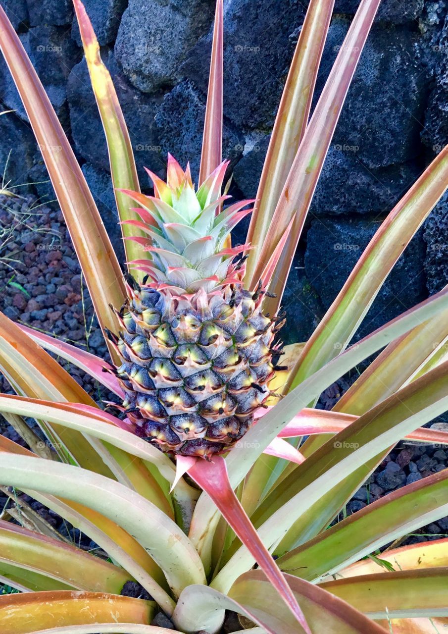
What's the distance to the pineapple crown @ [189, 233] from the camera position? The pineapple crown @ [189, 233] sits about 61.3 cm away.
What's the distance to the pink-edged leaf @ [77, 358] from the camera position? The pink-edged leaf @ [77, 358] sits about 69.5 cm away.
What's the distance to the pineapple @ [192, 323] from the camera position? The pineapple @ [192, 323] sits about 61.2 cm away.
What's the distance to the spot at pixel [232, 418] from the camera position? The spot at pixel [232, 418] sits about 64.9 cm away.
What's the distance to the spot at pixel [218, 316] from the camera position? The spot at pixel [218, 316] sits about 62.3 cm away.
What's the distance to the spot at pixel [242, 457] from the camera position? The spot at pixel [242, 457] sits about 59.3 cm away.
